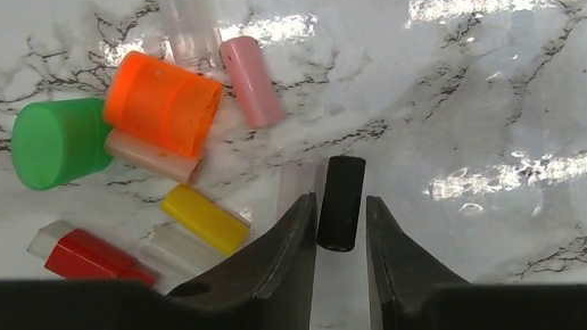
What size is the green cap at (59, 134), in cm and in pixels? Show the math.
True size: about 2.4 cm
Endpoints: (57, 101), (64, 182)
Size in pixels = sqrt((64 - 57)^2 + (182 - 101)^2) = 81 px
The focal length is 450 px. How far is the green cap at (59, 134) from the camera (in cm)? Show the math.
Distance = focal length * true size / size in pixels = 450 * 2.4 / 81 = 13.3 cm
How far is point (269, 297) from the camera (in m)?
0.076
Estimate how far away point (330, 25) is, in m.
0.156
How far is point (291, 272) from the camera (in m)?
0.097
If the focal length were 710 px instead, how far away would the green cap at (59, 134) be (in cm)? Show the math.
Distance = focal length * true size / size in pixels = 710 * 2.4 / 81 = 21.0 cm
